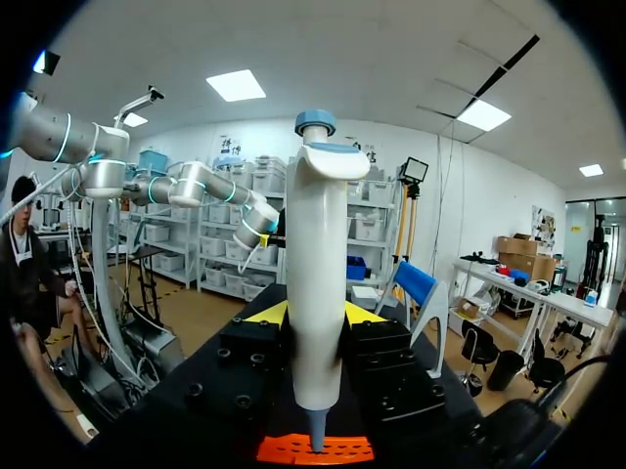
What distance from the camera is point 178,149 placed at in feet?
9.693

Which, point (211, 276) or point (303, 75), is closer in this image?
point (303, 75)

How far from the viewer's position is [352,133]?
8.746 feet

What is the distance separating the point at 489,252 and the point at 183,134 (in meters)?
5.747

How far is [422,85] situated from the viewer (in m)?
1.563

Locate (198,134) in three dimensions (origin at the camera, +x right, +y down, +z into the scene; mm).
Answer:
(-2089, -1652, 2912)

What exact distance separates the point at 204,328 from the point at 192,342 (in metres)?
0.272

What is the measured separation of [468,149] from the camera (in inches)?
98.14

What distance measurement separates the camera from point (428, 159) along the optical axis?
2.565 m

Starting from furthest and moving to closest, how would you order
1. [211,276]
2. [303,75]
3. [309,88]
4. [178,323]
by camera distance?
[211,276]
[309,88]
[303,75]
[178,323]

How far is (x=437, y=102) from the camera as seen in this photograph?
176.6 centimetres

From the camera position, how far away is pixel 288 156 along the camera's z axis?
9.064ft

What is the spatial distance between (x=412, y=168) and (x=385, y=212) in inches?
30.23

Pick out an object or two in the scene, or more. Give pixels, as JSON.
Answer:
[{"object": "pipette", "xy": [316, 293]}]

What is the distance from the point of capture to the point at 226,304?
2209 millimetres

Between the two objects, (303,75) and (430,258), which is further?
(430,258)

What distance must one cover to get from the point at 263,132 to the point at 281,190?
1066 millimetres

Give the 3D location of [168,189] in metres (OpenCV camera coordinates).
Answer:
(-0.599, -0.159, 0.665)
